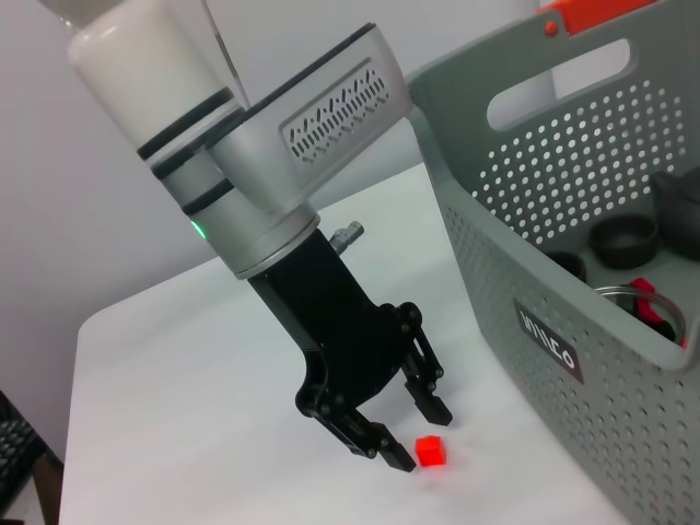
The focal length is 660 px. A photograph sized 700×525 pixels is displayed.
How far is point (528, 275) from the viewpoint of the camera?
0.274 meters

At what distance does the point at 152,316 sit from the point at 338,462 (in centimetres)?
32.2

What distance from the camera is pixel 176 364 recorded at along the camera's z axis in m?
0.597

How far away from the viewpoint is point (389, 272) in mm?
601

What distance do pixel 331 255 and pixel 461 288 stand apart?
0.231 metres

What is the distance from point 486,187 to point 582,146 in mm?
77

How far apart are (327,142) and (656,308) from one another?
9.06 inches

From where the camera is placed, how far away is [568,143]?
0.471 meters

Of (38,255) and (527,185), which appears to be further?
(38,255)

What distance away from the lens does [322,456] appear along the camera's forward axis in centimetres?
44.7

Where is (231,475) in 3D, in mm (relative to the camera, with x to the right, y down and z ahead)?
(-87, 145, 462)

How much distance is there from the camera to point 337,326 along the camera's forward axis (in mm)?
346

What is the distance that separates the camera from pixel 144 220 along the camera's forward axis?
0.735 metres

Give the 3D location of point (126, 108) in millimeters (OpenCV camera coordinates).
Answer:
(-102, -70, 297)

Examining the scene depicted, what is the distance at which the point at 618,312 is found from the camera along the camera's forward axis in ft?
0.769

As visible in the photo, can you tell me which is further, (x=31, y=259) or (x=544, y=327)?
(x=31, y=259)

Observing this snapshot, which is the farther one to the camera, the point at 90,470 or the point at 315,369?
the point at 90,470

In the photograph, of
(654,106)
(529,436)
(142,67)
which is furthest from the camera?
(654,106)

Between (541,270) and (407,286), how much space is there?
0.308 metres

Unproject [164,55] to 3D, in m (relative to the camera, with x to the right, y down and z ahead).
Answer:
(-0.085, -0.093, 0.294)

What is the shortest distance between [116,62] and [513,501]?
0.991ft

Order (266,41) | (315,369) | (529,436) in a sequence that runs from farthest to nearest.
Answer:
(266,41) > (529,436) > (315,369)

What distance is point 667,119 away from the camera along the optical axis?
479mm
